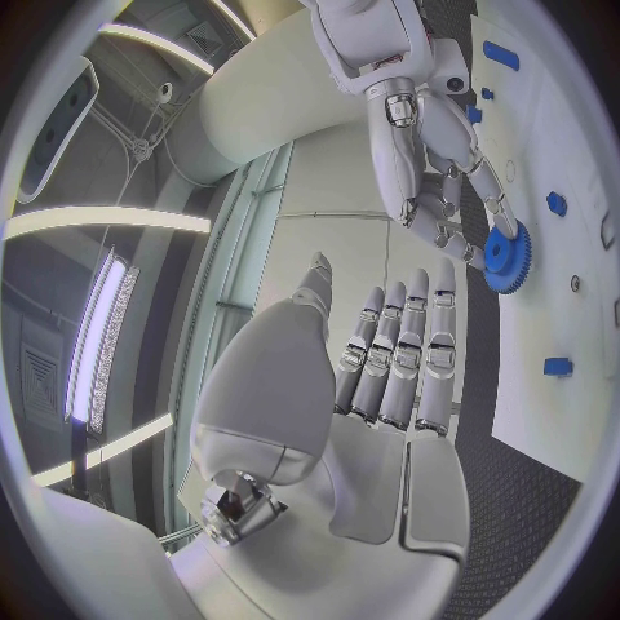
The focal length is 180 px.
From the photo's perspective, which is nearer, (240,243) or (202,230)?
(202,230)

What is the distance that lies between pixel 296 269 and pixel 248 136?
1.051m

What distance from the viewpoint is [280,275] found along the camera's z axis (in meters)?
1.223

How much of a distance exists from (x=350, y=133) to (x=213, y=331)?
2.154 meters

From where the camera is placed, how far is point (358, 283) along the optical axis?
0.988 metres

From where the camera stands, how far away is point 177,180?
1.291 meters

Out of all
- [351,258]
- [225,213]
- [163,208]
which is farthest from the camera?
[225,213]

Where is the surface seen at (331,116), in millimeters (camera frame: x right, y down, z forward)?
(151, -1306, 1107)

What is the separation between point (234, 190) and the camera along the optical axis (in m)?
1.789

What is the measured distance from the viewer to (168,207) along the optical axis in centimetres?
129.8

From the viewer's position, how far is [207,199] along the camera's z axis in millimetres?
1695

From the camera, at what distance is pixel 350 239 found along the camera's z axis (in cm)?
105.8

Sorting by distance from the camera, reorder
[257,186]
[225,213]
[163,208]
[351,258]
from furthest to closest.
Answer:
[257,186]
[225,213]
[163,208]
[351,258]

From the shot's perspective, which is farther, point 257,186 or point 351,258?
point 257,186

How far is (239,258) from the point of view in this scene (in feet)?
6.382

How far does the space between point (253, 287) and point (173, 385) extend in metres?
1.179

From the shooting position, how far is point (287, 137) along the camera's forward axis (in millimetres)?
1246

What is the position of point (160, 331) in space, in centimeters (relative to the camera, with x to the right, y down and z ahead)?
(-154.5, 14.6, 138.5)

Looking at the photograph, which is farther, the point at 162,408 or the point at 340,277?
the point at 162,408

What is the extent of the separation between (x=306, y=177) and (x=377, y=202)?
647 mm

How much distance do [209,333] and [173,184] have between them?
1.380m

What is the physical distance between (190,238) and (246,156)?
2.944ft

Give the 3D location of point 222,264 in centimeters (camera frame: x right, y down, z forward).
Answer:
(-105.8, -46.3, 187.1)
